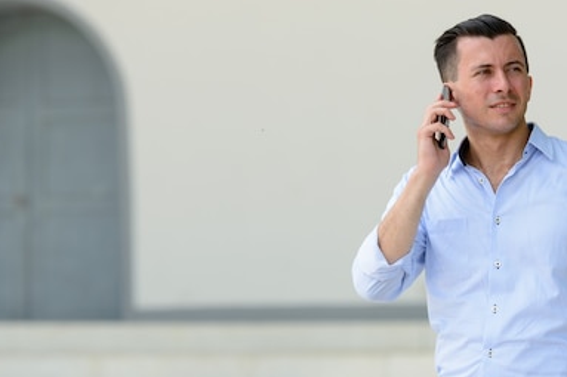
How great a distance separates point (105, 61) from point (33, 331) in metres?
2.22

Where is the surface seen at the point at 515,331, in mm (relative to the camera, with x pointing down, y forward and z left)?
(296, 5596, -479)

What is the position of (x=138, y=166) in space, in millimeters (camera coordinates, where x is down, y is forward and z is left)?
(-137, 16768, 894)

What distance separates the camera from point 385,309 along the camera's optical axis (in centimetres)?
1564

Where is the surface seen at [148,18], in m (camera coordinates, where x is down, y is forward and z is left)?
(-1.04, 16.65, 0.82)

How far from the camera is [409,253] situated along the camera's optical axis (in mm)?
5796

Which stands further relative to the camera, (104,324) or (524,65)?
(104,324)

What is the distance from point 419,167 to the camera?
5.53 meters

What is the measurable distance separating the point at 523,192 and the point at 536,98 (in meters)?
9.67

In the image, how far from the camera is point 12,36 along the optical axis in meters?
18.1

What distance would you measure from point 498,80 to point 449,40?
0.24m

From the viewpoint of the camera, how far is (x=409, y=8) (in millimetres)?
15743

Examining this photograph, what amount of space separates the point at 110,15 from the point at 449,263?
11121 millimetres

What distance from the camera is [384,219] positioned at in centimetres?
567

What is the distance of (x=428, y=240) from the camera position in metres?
5.90

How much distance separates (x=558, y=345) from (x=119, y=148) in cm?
1219

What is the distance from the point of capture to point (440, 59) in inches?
232

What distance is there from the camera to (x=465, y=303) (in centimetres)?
573

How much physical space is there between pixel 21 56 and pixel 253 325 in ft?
12.1
